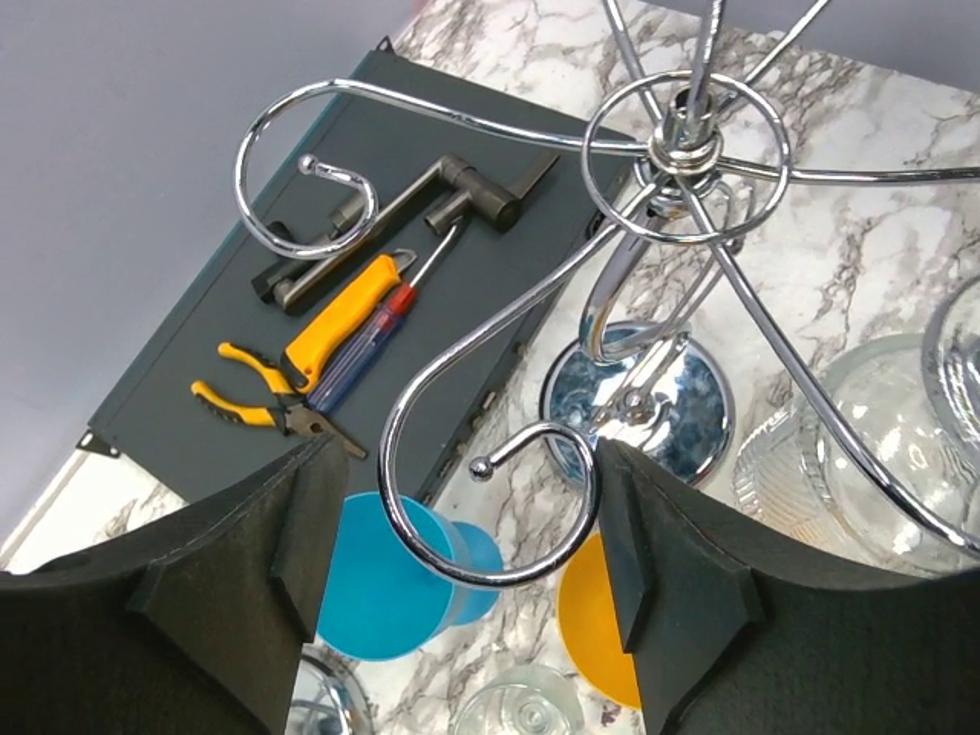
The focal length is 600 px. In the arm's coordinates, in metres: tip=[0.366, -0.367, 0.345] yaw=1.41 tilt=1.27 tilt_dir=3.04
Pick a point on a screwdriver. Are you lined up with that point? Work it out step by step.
Screwdriver: at (356, 359)
Going straight down, the gripper lands at: (567, 563)
Error right in the image ≈ -0.151 m
Error up in the image ≈ 0.148 m
Image right, in the arm's axes = (cos(yaw), sin(yaw)) = (cos(1.41), sin(1.41)) = (0.160, 0.987)
Image up, in the arm's axes = (-sin(yaw), cos(yaw)) = (-0.987, 0.160)
Move = error right * image right + error up * image up = -0.151 * (0.160, 0.987) + 0.148 * (-0.987, 0.160) = (-0.170, -0.125) m
Target = tip + move = (0.366, -0.367) + (-0.170, -0.125) = (0.196, -0.492) m
Length of the move = sqrt((-0.170)^2 + (-0.125)^2) = 0.211 m
Lined up (within 0.02 m)? 0.211 >= 0.02, so no
